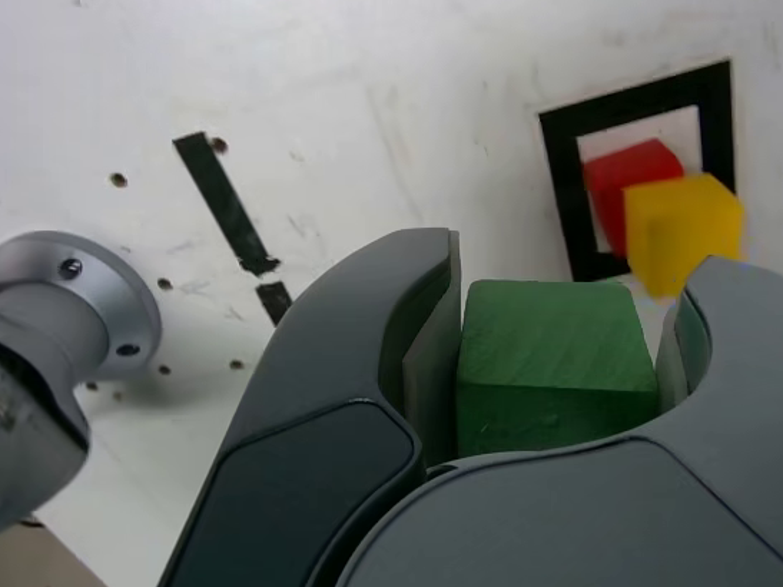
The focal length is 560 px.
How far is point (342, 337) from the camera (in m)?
0.09
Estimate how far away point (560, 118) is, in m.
0.29
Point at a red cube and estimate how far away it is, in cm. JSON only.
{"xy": [644, 162], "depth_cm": 26.9}
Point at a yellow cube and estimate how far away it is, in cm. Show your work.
Position in the image: (680, 219)
Endpoints: (628, 244), (742, 225)
Span in pixels = √((742 − 628)² + (244 − 225)²) = 116 px
True span ≈ 4.8 cm
Depth = focal length × true span ÷ span in pixels = 560 × 4.8 ÷ 116 = 23.2 cm
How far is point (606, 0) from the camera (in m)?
0.26
